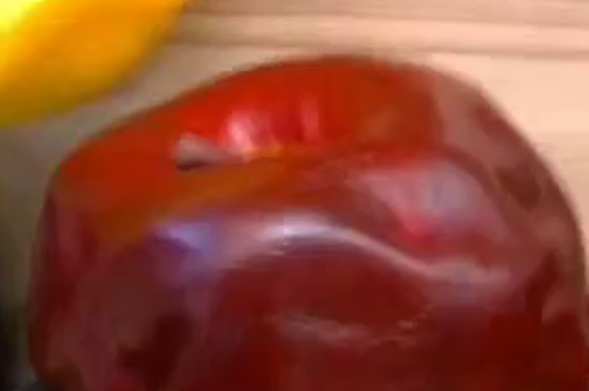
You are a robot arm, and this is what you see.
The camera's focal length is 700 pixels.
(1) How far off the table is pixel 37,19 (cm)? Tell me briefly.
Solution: It's 4.1 cm up.
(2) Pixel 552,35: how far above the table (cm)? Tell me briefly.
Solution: Its height is 0.0 cm.
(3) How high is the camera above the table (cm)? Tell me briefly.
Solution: The camera is at 13.0 cm.
